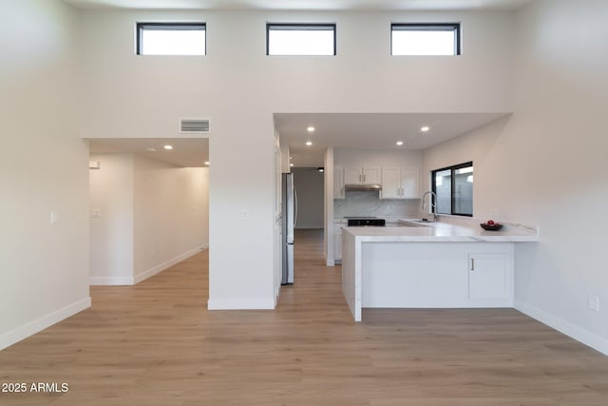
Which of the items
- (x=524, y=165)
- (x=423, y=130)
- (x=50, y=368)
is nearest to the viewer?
(x=50, y=368)

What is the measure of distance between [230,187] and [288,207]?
125 cm

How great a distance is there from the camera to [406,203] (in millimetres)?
6328

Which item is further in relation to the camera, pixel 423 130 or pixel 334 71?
pixel 423 130

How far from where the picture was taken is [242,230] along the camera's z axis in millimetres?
3418

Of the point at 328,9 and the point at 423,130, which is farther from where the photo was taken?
the point at 423,130

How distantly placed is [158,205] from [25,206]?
8.26 feet

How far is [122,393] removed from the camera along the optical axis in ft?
6.30

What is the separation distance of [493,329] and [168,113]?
4.31 m

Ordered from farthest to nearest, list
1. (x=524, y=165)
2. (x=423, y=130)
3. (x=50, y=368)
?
(x=423, y=130)
(x=524, y=165)
(x=50, y=368)

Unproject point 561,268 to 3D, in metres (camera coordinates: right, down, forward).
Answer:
(2.61, 0.66, 2.83)

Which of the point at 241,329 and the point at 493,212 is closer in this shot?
the point at 241,329

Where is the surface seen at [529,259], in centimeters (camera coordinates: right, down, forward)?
(259, 64, 322)

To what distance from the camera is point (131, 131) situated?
133 inches

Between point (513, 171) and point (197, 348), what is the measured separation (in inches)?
158

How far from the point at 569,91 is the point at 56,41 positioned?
17.6ft

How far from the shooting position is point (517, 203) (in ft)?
11.1

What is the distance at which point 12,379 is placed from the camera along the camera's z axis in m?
2.08

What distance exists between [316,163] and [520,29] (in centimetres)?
551

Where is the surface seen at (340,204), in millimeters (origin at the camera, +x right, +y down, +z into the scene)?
(836, 43, 6398)

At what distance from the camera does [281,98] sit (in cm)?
340

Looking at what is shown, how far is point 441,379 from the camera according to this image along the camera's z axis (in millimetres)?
2047

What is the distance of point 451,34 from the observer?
11.6 ft
